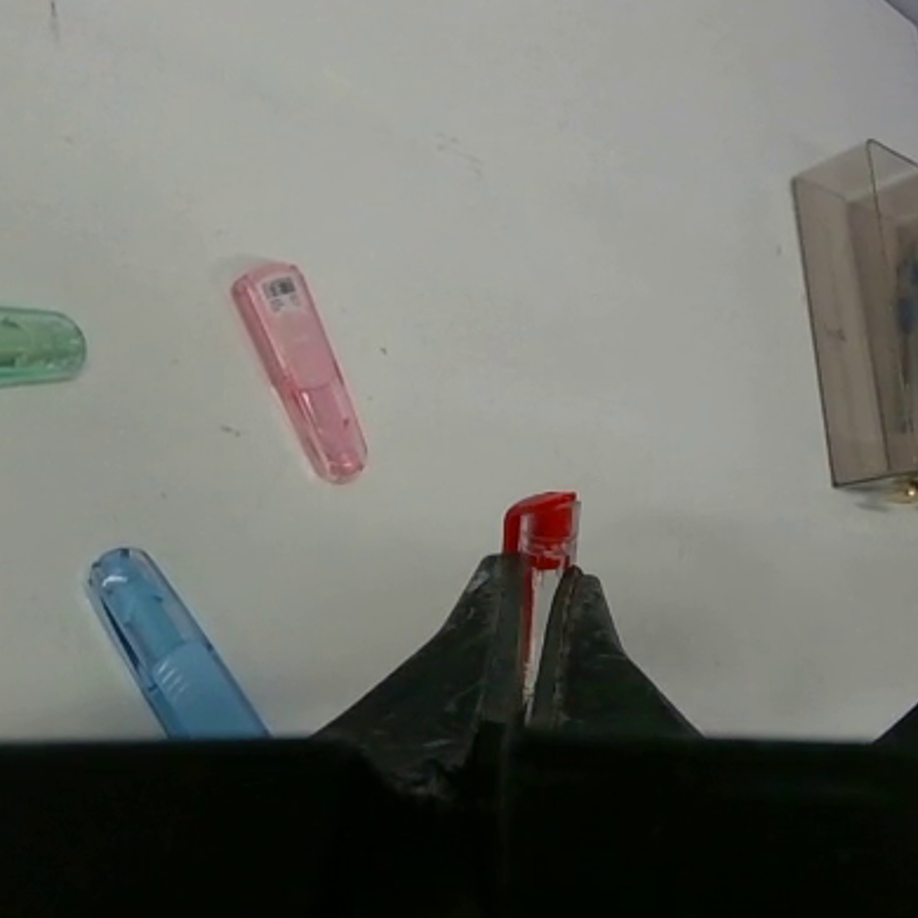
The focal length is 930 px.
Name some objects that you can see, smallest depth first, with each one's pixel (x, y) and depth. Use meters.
- blue highlighter: [187, 683], 0.295 m
- pink highlighter: [276, 307], 0.340 m

